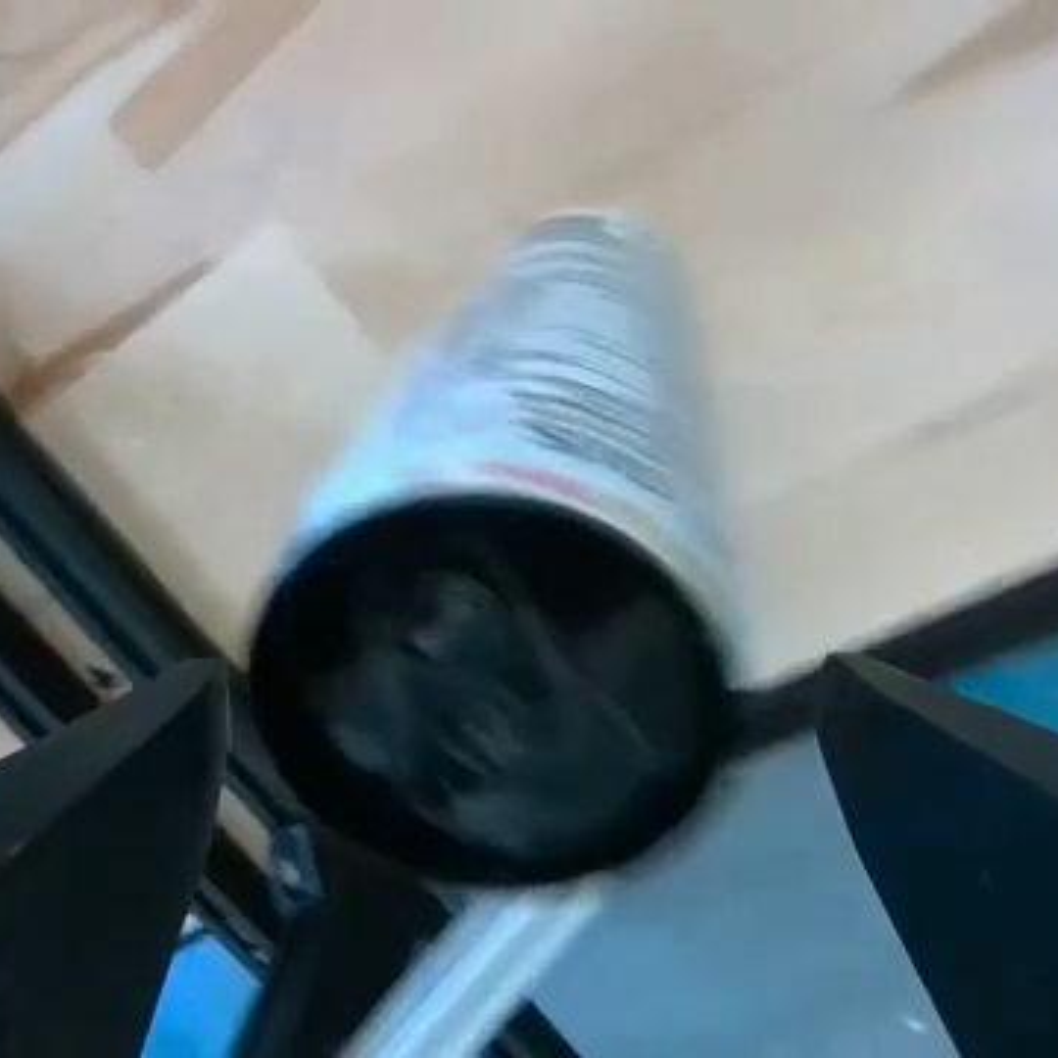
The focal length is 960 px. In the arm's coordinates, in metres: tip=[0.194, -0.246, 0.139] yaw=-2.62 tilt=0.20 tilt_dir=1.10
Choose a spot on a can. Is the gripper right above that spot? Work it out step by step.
Can: pixel (524, 559)
Where the gripper would land: (532, 703)
Offset right in the picture ~ -0.002 m
Offset up in the picture ~ 0.021 m
Picture right, in the arm's axes = (cos(yaw), sin(yaw)) = (cos(-2.62), sin(-2.62)) = (-0.867, -0.498)
Picture up, in the arm's axes = (-sin(yaw), cos(yaw)) = (0.498, -0.867)
Move = offset right * picture right + offset up * picture up = -0.002 * (-0.867, -0.498) + 0.021 * (0.498, -0.867) = (0.012, -0.017) m
Target = tip + move = (0.194, -0.246) + (0.012, -0.017) = (0.206, -0.263) m
Distance to move = sqrt(0.012**2 + (-0.017)**2) = 0.021 m
Lined up (within 0.02 m)? 0.021 >= 0.02, so no
